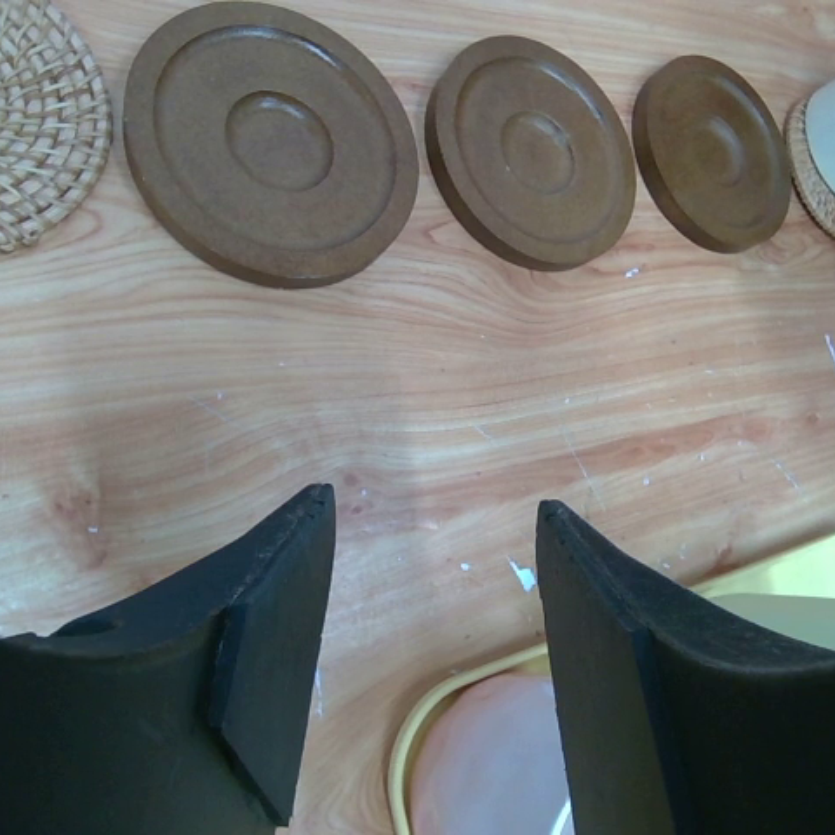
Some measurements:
Lateral shift needed to align the end effector with the pink cup at pixel column 496, row 774 in mm?
Answer: right: 19
Does the yellow tray at pixel column 792, row 566 appear on the left or right relative to the tool tip?
Answer: right
Would the yellow tray at pixel column 792, row 566 remain out ahead of the end effector after it moves 200 millimeters forward?
Answer: nope
